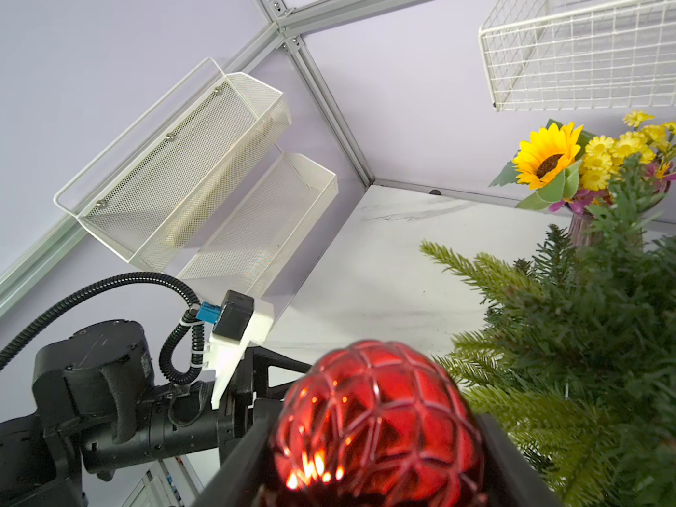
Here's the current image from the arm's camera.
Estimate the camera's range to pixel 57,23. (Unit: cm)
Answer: Close to 46 centimetres.
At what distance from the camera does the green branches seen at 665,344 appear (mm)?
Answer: Somewhere near 115 millimetres.
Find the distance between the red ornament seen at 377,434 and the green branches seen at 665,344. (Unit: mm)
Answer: They're about 130 millimetres apart.
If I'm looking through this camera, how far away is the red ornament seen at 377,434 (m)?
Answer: Depth: 0.07 metres.
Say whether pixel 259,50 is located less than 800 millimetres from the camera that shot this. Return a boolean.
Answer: True
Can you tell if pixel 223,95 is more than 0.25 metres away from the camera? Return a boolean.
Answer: True
